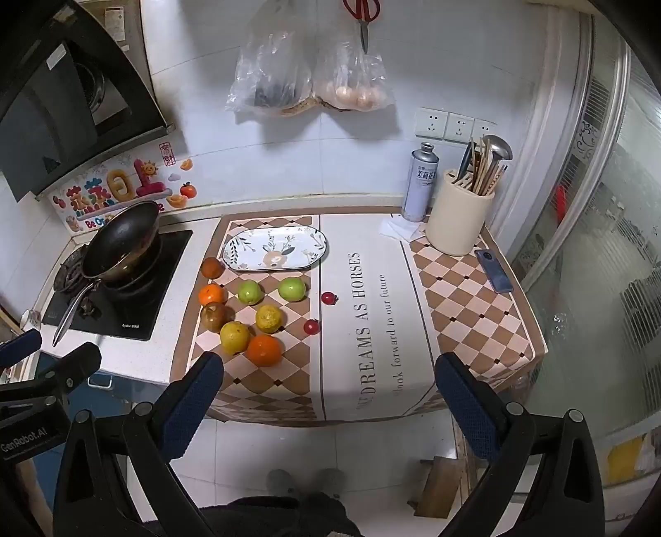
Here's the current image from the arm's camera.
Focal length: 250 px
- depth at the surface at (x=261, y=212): 79.8 centimetres
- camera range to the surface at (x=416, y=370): 46.9 centimetres
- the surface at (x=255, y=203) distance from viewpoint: 77.6 centimetres
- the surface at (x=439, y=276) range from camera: 61.6 centimetres
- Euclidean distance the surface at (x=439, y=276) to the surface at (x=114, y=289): 91.1 centimetres
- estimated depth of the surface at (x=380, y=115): 57.0 centimetres
